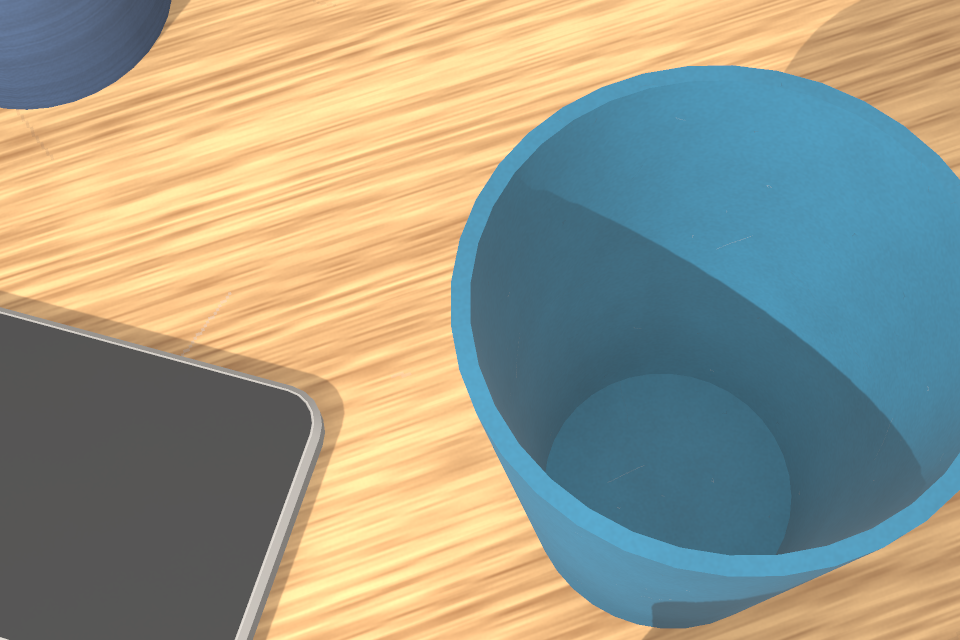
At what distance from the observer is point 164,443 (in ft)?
0.953

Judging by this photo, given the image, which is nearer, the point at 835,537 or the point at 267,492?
the point at 835,537

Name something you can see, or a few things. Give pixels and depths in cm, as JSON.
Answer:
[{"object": "cup", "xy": [715, 336], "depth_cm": 28.1}]

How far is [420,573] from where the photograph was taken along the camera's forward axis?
28.5 cm

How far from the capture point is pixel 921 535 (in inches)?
11.24

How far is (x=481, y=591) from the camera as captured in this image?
0.283m

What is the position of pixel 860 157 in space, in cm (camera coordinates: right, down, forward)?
(6.3, -2.7, 21.8)

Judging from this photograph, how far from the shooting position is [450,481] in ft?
0.963

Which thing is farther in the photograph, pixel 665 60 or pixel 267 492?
pixel 665 60

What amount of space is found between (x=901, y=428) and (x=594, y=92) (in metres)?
0.079

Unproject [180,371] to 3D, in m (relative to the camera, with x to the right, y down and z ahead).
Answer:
(-0.067, 0.012, 0.298)

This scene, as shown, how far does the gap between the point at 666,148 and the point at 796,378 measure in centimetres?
6.8

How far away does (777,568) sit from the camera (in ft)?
0.599

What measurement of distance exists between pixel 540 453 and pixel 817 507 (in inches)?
2.28

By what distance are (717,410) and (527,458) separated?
114 millimetres

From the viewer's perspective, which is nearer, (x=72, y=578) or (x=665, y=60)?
(x=72, y=578)

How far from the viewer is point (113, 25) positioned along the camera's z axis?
1.068 feet

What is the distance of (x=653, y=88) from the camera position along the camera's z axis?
216 millimetres
